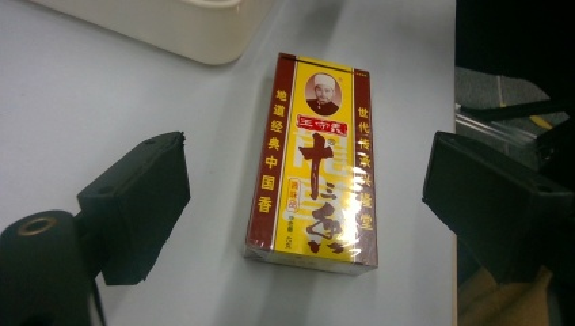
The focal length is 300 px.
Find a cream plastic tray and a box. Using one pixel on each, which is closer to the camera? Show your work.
Cream plastic tray: pixel (202, 29), depth ≈ 16.3 cm
Box: pixel (312, 228), depth ≈ 12.9 cm
Comparison: 12.9 < 16.3
Answer: box
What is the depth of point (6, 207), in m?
0.13
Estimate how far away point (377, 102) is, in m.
0.21
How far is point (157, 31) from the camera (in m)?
0.17
